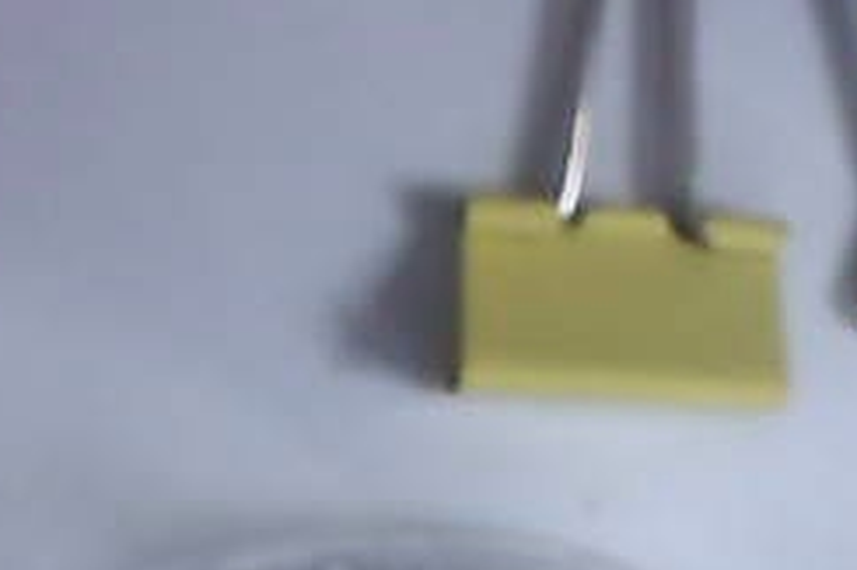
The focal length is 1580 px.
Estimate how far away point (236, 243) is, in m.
0.121
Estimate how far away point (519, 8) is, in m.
0.120
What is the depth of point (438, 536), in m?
0.130
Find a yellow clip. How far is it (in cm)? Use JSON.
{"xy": [599, 305], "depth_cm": 12.1}
